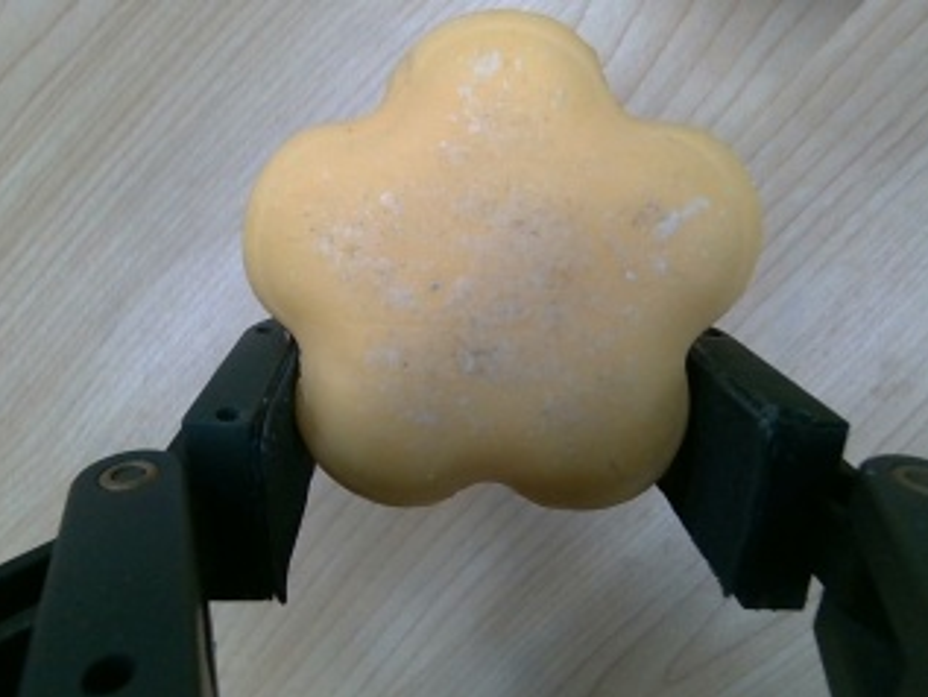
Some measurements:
**Question:** Does the orange flower-shaped soap at pixel (504, 232) fit in 40mm of space side to side?
**Answer:** No

